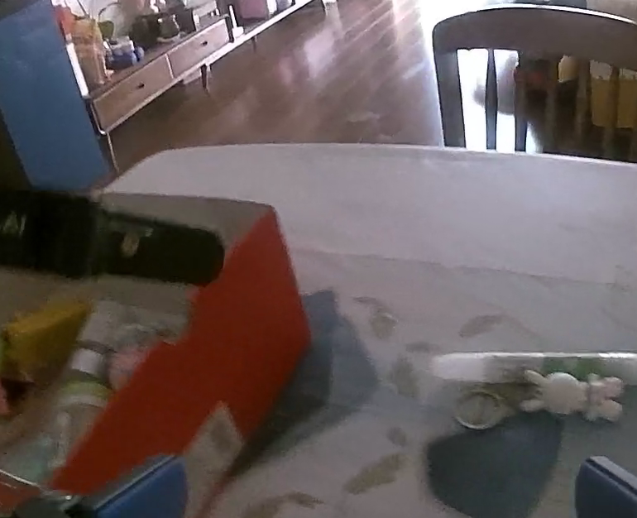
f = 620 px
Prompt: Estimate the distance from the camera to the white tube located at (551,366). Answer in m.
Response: 0.34 metres

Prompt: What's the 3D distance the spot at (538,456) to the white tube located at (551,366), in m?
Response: 0.06 metres

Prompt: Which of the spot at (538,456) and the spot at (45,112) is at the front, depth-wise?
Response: The spot at (538,456)

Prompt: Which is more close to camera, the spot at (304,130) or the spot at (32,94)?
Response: The spot at (32,94)

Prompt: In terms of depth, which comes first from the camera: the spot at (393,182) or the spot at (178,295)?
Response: The spot at (178,295)

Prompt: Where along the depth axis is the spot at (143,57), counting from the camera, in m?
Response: 2.88 metres

